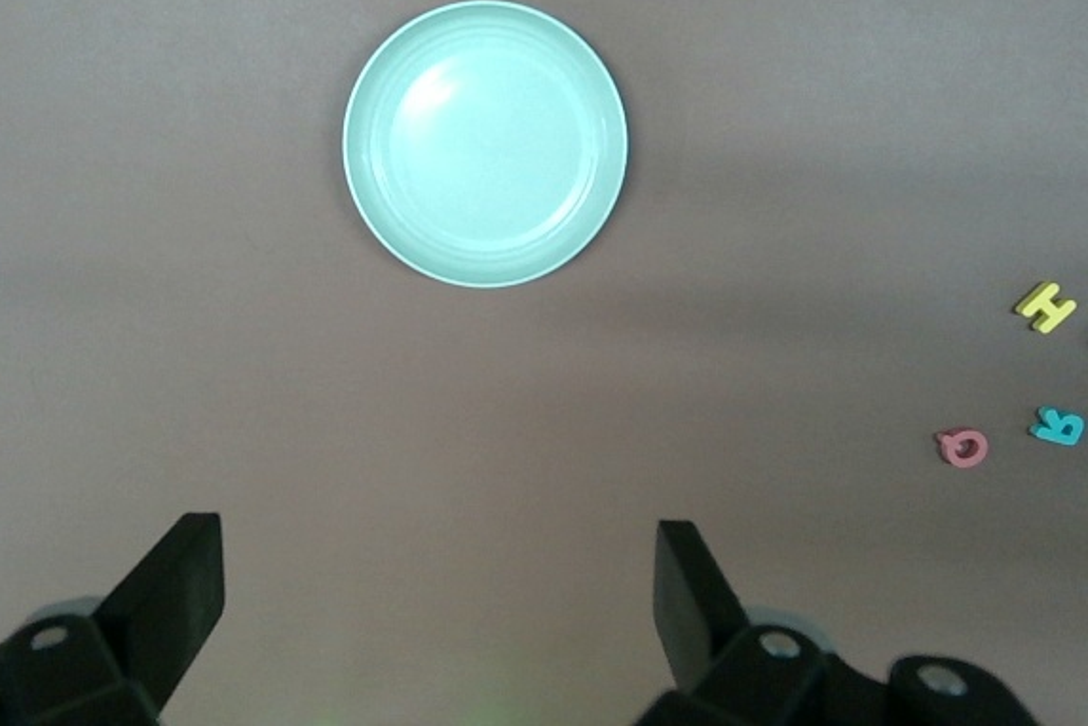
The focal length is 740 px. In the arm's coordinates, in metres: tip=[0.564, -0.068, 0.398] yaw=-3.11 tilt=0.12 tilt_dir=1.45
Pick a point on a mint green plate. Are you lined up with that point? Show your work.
Mint green plate: at (487, 132)
Going straight down, the gripper lands at: (481, 250)
Offset right in the image: about 0.006 m
Offset up in the image: about 0.086 m
Image right, in the arm's axes = (cos(yaw), sin(yaw)) = (cos(-3.11), sin(-3.11)) = (-1.000, -0.032)
Image up, in the arm's axes = (-sin(yaw), cos(yaw)) = (0.032, -1.000)
Move = offset right * image right + offset up * image up = 0.006 * (-1.000, -0.032) + 0.086 * (0.032, -1.000) = (-0.003, -0.086) m
Target = tip + move = (0.564, -0.068) + (-0.003, -0.086) = (0.561, -0.154) m
Distance to move = sqrt((-0.003)^2 + (-0.086)^2) = 0.086 m
Lined up (within 0.02 m)? 0.086 >= 0.02, so no
